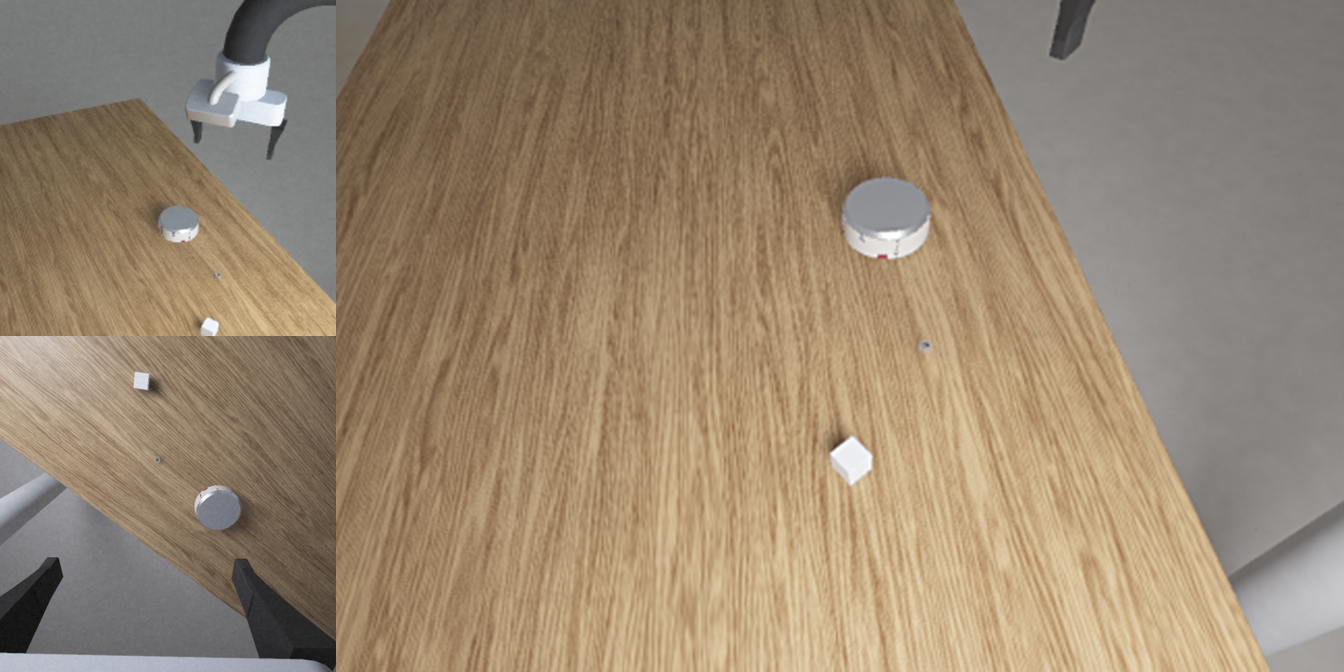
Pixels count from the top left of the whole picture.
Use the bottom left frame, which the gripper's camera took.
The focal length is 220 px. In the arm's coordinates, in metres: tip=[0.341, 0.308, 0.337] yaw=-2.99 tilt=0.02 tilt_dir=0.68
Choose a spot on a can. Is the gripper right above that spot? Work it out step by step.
Can: at (218, 507)
Spot straight below the gripper: (159, 459)
Gap right in the image ~ 0.110 m
Gap up in the image ~ -0.083 m
Image right, in the arm's axes = (cos(yaw), sin(yaw)) = (cos(-2.99), sin(-2.99)) = (-0.989, -0.151)
Image up, in the arm's axes = (-sin(yaw), cos(yaw)) = (0.151, -0.989)
Move = gap right * image right + gap up * image up = 0.110 * (-0.989, -0.151) + (-0.083) * (0.151, -0.989) = (-0.121, 0.065) m
New position = tip + move = (0.341, 0.308) + (-0.121, 0.065) = (0.220, 0.373) m
Distance to move = sqrt((-0.121)**2 + 0.065**2) = 0.137 m
Lined up (within 0.02 m)? 0.137 >= 0.02, so no
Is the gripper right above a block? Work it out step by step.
Block: at (141, 381)
Spot straight below the gripper: (159, 459)
Gap right in the image ~ -0.026 m
Gap up in the image ~ 0.125 m
Image right, in the arm's axes = (cos(yaw), sin(yaw)) = (cos(-2.99), sin(-2.99)) = (-0.989, -0.151)
Image up, in the arm's axes = (-sin(yaw), cos(yaw)) = (0.151, -0.989)
Move = gap right * image right + gap up * image up = -0.026 * (-0.989, -0.151) + 0.125 * (0.151, -0.989) = (0.045, -0.120) m
New position = tip + move = (0.341, 0.308) + (0.045, -0.120) = (0.386, 0.188) m
Distance to move = sqrt(0.045**2 + (-0.120)**2) = 0.128 m
Lined up (within 0.02 m)? 0.128 >= 0.02, so no
